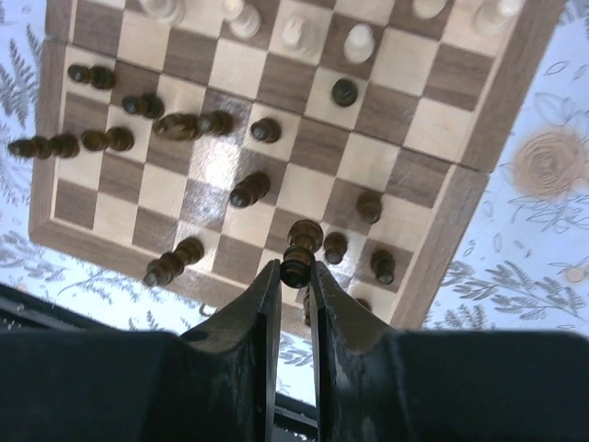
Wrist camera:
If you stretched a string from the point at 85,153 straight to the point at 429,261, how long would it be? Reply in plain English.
Around 9.4 in.
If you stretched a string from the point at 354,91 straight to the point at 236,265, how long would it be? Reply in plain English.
Around 5.3 in.
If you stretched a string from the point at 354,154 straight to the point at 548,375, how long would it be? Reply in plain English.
Around 7.6 in.
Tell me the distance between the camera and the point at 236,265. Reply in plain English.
Approximately 9.7 in.
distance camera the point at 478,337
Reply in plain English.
It's roughly 1.3 in from the lens.
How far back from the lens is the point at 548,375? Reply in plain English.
The camera is 1.2 in from the point at 548,375.
